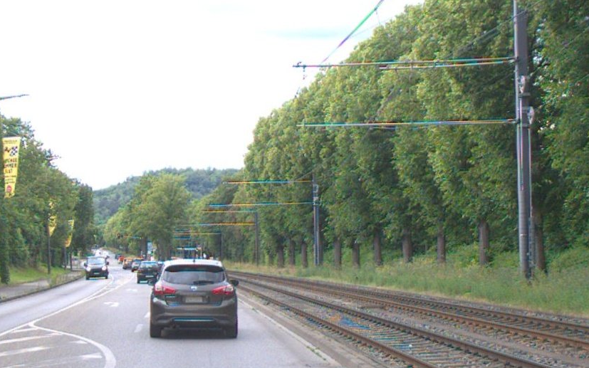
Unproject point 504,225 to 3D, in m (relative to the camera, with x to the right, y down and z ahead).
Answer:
(9.18, 1.78, 51.11)

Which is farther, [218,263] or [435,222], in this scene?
[435,222]

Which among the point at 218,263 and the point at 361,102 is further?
the point at 361,102

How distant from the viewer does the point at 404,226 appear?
66.8 metres

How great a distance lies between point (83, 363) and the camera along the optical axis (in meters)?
17.0

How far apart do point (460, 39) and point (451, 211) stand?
49.0 feet

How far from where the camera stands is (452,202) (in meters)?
53.5

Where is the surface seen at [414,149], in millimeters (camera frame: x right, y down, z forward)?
(5996, -1606, 58734)

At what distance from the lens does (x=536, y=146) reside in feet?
146

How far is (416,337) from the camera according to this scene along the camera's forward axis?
24.2 metres

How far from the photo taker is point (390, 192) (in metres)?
66.8

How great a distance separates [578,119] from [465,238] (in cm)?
2317

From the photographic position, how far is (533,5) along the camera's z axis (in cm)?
3618

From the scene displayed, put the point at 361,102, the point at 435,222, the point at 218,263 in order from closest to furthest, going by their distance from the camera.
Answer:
the point at 218,263
the point at 435,222
the point at 361,102

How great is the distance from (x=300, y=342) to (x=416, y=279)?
29.8 m

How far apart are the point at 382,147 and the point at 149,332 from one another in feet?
141

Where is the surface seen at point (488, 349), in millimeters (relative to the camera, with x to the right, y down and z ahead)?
(3254, 2660, 19408)

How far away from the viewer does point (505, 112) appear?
4613 centimetres

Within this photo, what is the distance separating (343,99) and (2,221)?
23.3 meters

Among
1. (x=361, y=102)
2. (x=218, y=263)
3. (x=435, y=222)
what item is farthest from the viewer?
(x=361, y=102)

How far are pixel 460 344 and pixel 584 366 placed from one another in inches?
165

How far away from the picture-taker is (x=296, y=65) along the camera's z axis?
39387 millimetres
